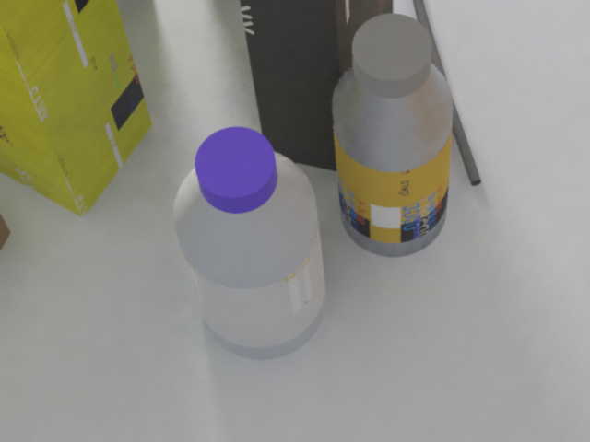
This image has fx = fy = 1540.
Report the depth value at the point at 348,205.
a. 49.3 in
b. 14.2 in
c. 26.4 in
c
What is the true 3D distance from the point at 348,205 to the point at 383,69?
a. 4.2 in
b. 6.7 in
a
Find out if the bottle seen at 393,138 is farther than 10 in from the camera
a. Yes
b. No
a
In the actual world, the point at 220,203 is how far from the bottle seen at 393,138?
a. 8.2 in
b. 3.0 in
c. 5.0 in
b
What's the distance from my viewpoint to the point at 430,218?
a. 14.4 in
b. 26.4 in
b
